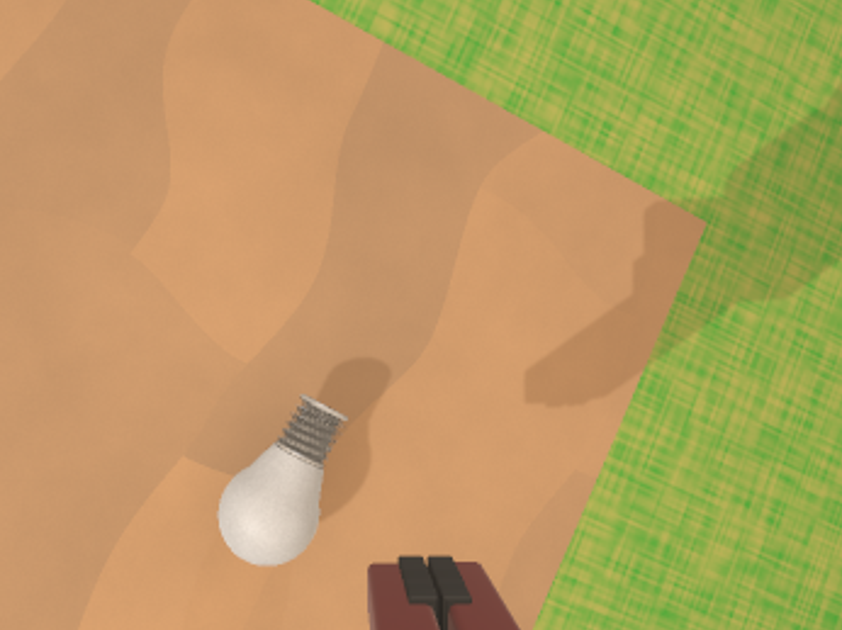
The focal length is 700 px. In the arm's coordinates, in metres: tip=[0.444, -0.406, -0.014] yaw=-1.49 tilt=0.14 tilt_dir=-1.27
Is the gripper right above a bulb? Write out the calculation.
Bulb: pixel (281, 490)
Where the gripper would land: (366, 511)
Error right in the image ≈ -0.030 m
Error up in the image ≈ 0.013 m
Image right, in the arm's axes = (cos(yaw), sin(yaw)) = (cos(-1.49), sin(-1.49)) = (0.081, -0.997)
Image up, in the arm's axes = (-sin(yaw), cos(yaw)) = (0.997, 0.081)
Move = error right × image right + error up × image up = -0.030 × (0.081, -0.997) + 0.013 × (0.997, 0.081) = (0.011, 0.031) m
New position = tip + move = (0.444, -0.406) + (0.011, 0.031) = (0.455, -0.375) m
Distance to move = √(0.011² + 0.031²) = 0.033 m
Lined up (within 0.02 m)? 0.033 ≥ 0.02, so no
